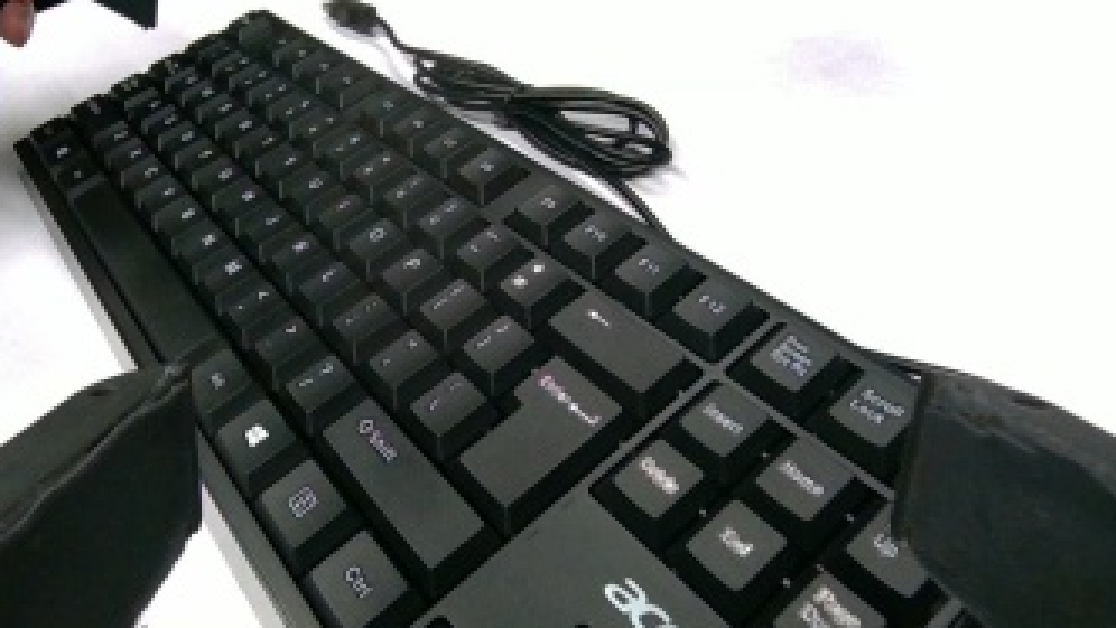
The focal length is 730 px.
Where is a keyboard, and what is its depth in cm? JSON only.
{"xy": [552, 451], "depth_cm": 15.2}
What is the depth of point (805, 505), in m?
0.13
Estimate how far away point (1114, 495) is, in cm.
6.3
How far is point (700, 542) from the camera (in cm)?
13.3
